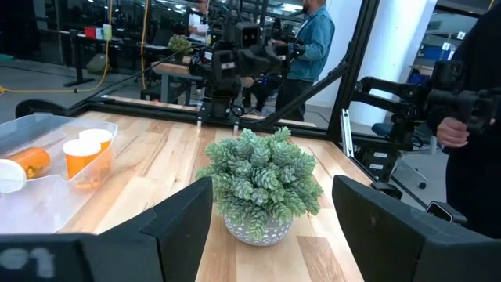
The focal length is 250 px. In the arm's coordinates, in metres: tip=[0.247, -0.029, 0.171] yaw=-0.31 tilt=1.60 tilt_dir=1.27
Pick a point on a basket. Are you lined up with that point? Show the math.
Basket: at (47, 188)
Going straight down, the gripper lands: below the picture
Offset right in the picture ~ -0.220 m
Offset up in the picture ~ 0.148 m
Picture right, in the arm's axes = (cos(yaw), sin(yaw)) = (cos(-0.31), sin(-0.31)) = (0.952, -0.305)
Picture up, in the arm's axes = (-sin(yaw), cos(yaw)) = (0.305, 0.952)
Move = offset right * picture right + offset up * picture up = -0.220 * (0.952, -0.305) + 0.148 * (0.305, 0.952) = (-0.164, 0.208) m
Goal = tip + move = (0.247, -0.029) + (-0.164, 0.208) = (0.083, 0.179) m
Distance to move = sqrt((-0.164)**2 + 0.208**2) = 0.265 m
Lined up (within 0.02 m)? 0.265 >= 0.02, so no
